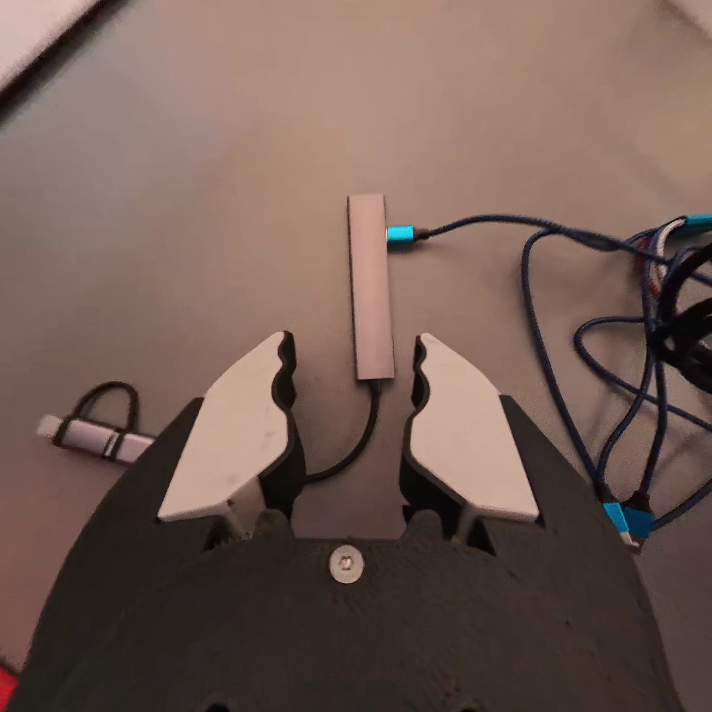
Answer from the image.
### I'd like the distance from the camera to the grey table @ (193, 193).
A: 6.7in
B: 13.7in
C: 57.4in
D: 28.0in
A

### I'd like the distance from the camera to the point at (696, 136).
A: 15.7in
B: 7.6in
B

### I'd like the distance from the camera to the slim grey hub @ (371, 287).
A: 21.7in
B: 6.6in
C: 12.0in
B

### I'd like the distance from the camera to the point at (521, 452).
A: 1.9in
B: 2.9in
B

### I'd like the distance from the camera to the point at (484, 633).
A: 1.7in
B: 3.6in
A

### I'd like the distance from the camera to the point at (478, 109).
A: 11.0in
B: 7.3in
B

